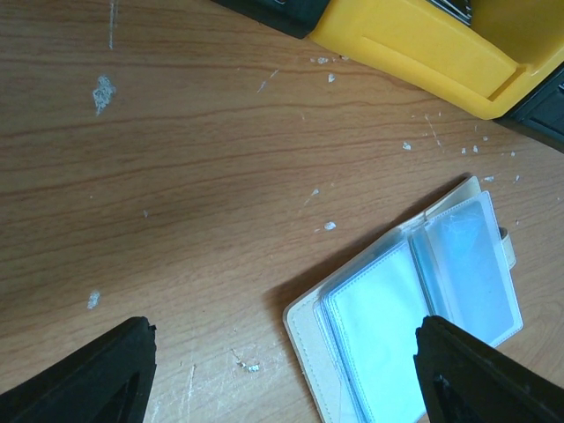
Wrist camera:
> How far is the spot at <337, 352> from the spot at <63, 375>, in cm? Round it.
12cm
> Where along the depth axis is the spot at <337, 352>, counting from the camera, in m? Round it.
0.16m
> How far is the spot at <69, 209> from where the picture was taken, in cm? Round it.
11cm
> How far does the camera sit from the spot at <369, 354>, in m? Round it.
0.17m
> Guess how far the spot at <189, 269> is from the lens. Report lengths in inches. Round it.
5in
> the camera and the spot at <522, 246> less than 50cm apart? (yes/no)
Yes
